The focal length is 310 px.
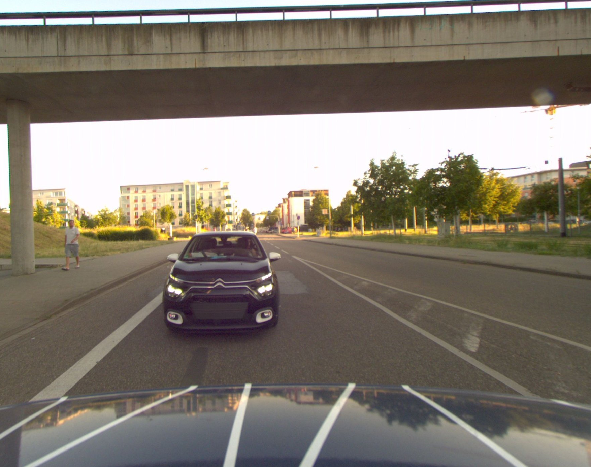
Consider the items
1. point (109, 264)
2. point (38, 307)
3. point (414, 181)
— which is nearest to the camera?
point (38, 307)

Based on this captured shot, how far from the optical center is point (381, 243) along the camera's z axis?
24955 mm

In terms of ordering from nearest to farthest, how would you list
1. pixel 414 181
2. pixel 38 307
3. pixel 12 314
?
1. pixel 12 314
2. pixel 38 307
3. pixel 414 181

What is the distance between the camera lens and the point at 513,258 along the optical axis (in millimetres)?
14306

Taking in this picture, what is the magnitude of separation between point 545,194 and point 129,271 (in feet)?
122

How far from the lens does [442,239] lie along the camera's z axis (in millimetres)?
22924

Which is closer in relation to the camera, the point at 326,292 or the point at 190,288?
the point at 190,288

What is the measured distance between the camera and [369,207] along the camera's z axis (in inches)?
1165

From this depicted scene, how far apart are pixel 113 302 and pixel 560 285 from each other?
37.1ft

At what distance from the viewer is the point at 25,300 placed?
5.88m

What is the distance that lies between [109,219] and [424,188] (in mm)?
65256

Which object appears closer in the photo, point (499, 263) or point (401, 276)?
point (401, 276)

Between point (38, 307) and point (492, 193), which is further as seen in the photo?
point (492, 193)

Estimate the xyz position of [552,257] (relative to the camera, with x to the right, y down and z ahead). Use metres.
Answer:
(10.10, 0.96, 14.15)

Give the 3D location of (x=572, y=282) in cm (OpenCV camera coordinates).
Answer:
(760, 136, 994)

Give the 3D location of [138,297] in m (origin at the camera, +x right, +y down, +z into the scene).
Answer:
(-3.80, 1.54, 6.90)

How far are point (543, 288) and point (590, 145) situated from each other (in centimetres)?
2701

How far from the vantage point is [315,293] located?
7.61 meters

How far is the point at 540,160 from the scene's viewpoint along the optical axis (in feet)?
73.0

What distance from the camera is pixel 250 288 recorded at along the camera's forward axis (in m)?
4.06

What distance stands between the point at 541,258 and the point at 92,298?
1628cm

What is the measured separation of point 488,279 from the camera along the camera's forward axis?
10.2m

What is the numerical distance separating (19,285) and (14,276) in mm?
1321
